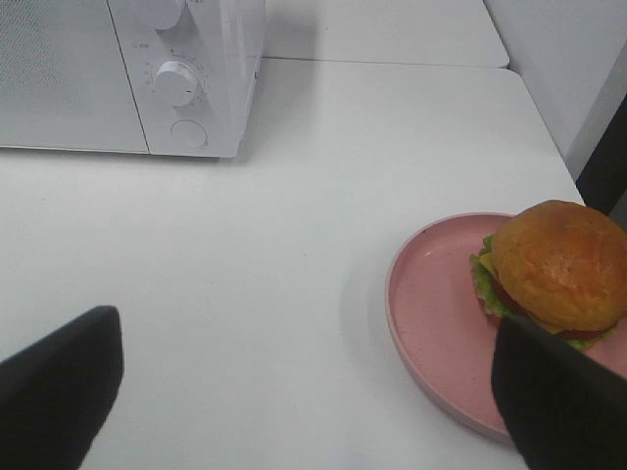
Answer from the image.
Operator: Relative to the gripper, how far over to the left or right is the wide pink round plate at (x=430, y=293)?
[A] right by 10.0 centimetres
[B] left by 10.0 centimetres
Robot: A
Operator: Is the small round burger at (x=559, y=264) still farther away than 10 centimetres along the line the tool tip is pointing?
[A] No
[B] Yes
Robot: B
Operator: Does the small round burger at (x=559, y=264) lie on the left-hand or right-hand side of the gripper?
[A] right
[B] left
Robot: A
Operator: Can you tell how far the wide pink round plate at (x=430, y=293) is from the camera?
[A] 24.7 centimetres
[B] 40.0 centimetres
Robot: B
